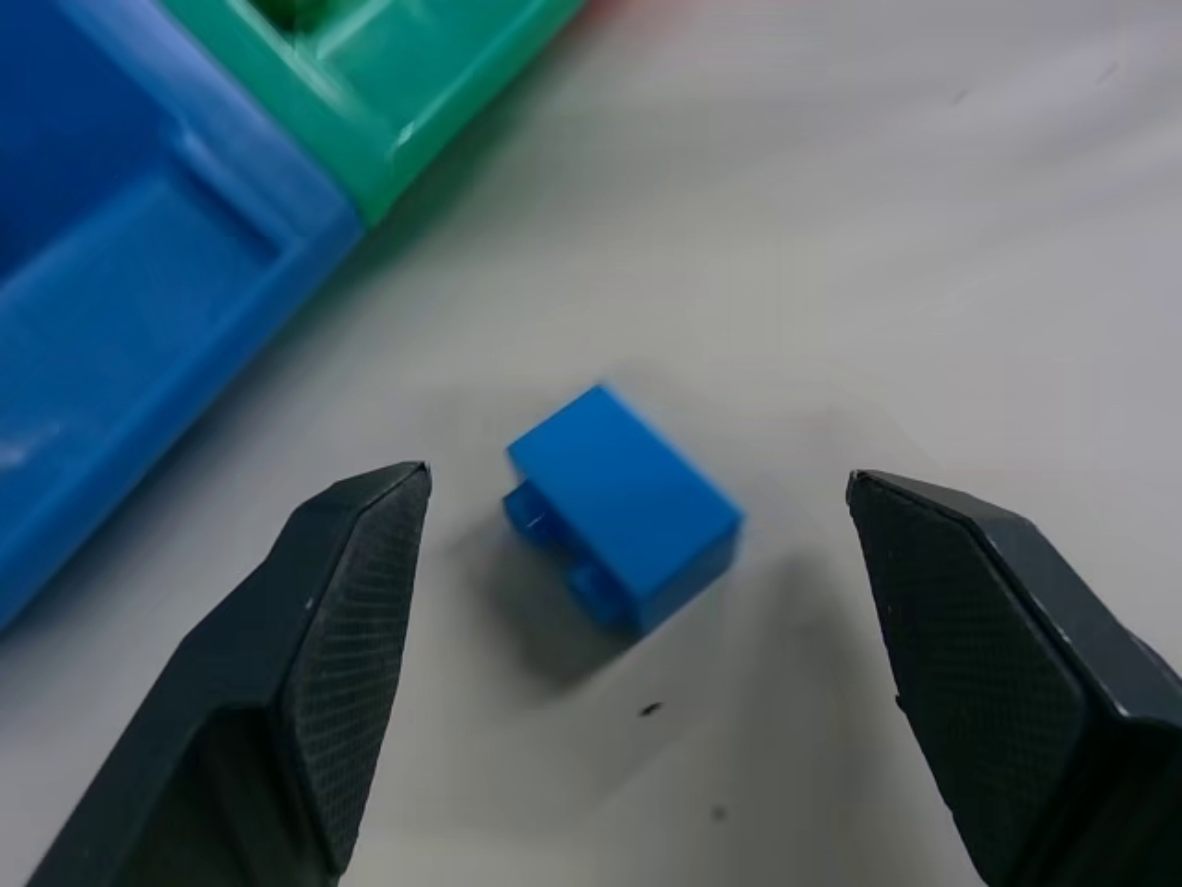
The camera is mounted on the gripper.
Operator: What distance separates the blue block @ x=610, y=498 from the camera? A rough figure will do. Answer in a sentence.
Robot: Relative to the camera, the blue block @ x=610, y=498 sits at a depth of 10 cm.
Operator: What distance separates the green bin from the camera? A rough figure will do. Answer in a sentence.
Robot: Relative to the camera, the green bin sits at a depth of 13 cm.
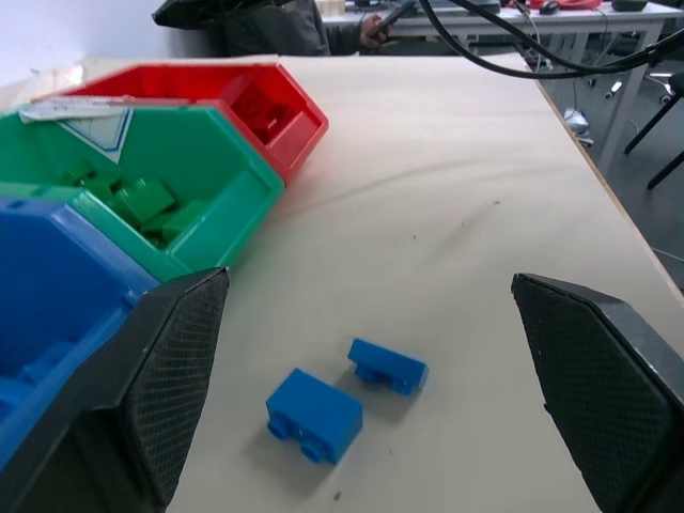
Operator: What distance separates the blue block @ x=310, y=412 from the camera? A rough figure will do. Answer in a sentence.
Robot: Relative to the camera, the blue block @ x=310, y=412 sits at a depth of 15 cm.
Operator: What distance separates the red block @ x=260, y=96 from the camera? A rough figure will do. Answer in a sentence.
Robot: Relative to the camera, the red block @ x=260, y=96 sits at a depth of 32 cm.
